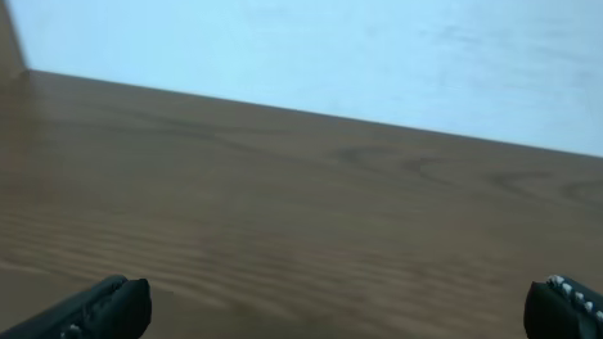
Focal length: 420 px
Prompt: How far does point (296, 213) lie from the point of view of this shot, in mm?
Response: About 446 mm

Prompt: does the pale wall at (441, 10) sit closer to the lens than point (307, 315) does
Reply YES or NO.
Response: NO

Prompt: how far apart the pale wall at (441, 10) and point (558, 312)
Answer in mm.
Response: About 500 mm

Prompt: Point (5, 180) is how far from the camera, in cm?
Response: About 47 cm

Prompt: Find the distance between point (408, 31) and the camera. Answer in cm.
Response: About 53 cm

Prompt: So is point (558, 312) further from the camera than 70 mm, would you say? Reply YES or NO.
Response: YES

